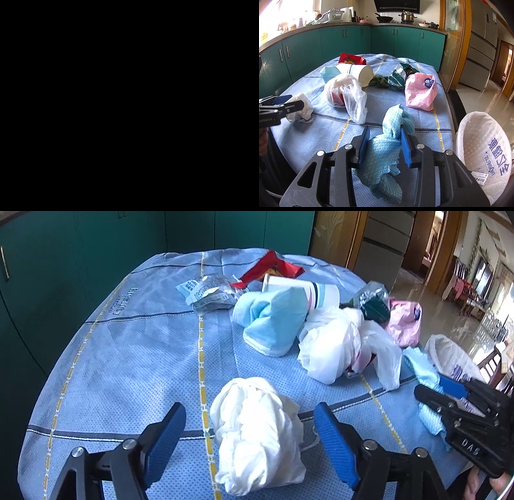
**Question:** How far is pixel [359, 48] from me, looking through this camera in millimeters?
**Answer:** 1246

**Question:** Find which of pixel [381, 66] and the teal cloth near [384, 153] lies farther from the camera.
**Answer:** pixel [381, 66]

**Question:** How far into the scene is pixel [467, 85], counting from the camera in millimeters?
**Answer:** 1297

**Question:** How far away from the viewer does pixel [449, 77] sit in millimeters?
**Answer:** 1041

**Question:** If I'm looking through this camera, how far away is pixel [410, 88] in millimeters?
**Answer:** 178

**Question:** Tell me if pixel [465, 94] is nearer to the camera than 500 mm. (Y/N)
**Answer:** N.

